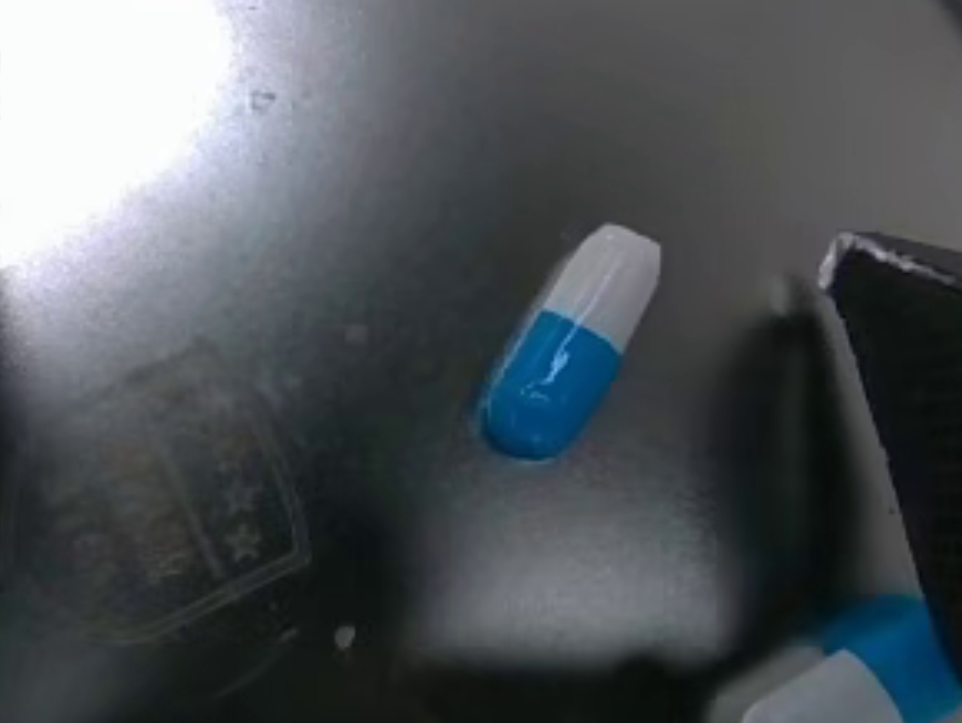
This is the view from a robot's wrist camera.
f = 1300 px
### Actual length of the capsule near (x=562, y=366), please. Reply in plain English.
In real life, the capsule near (x=562, y=366) is about 2.2 centimetres long.

